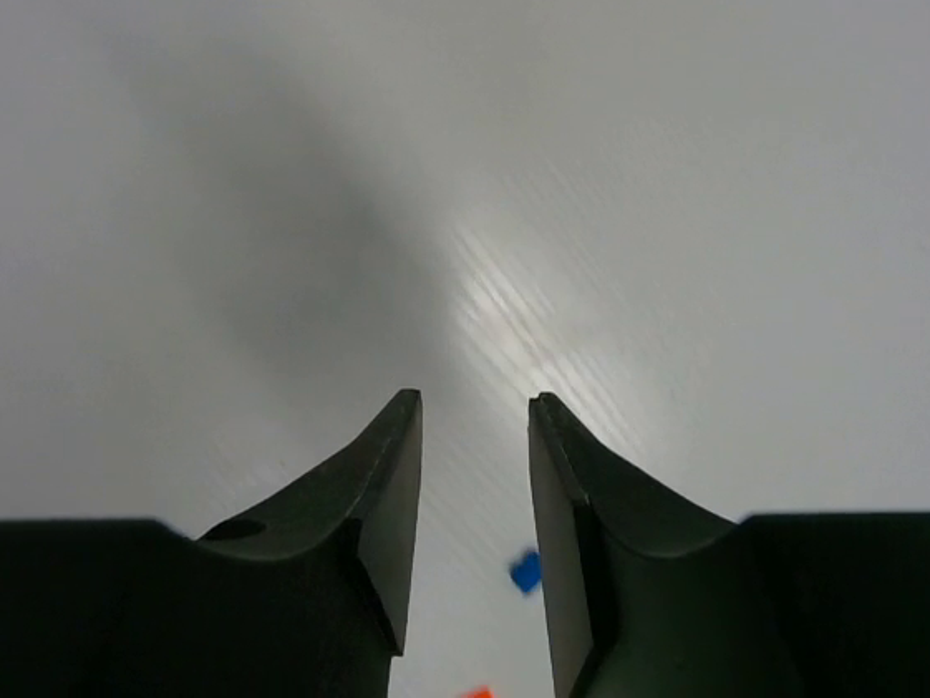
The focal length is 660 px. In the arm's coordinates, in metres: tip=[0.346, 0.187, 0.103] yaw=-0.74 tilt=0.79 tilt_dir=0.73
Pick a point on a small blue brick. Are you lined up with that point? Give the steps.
Small blue brick: at (524, 577)
Going straight down, the gripper lands at: (446, 341)
Offset right in the image ≈ 0.032 m
Offset up in the image ≈ -0.102 m
Image right, in the arm's axes = (cos(yaw), sin(yaw)) = (cos(-0.74), sin(-0.74)) = (0.738, -0.674)
Image up, in the arm's axes = (-sin(yaw), cos(yaw)) = (0.674, 0.738)
Move = offset right × image right + offset up × image up = 0.032 × (0.738, -0.674) + (-0.102) × (0.674, 0.738) = (-0.045, -0.097) m
New position = tip + move = (0.346, 0.187) + (-0.045, -0.097) = (0.301, 0.090) m
Length of the move = √((-0.045)² + (-0.097)²) = 0.107 m
Lined up (within 0.02 m)? 0.107 ≥ 0.02, so no
